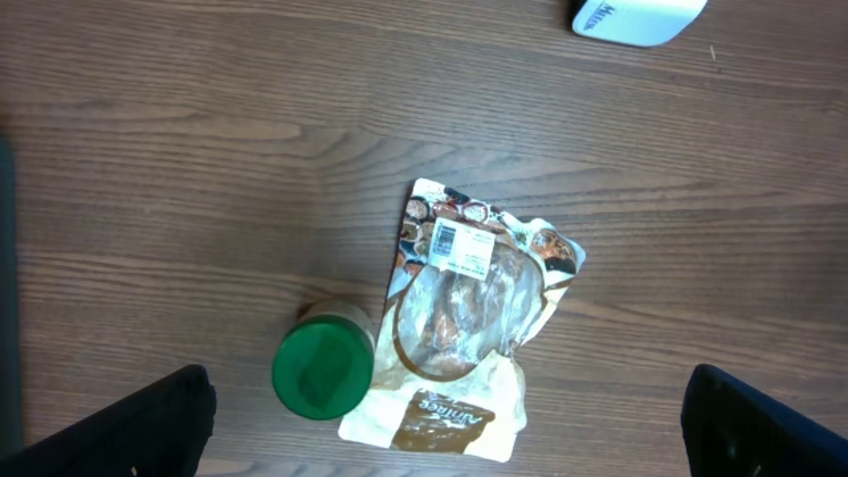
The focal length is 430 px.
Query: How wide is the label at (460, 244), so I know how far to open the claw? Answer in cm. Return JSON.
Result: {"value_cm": 5}
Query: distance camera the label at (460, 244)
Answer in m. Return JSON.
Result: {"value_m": 0.34}
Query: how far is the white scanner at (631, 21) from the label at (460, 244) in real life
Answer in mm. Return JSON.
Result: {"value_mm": 227}
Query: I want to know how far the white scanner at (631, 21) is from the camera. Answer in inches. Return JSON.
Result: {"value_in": 14}
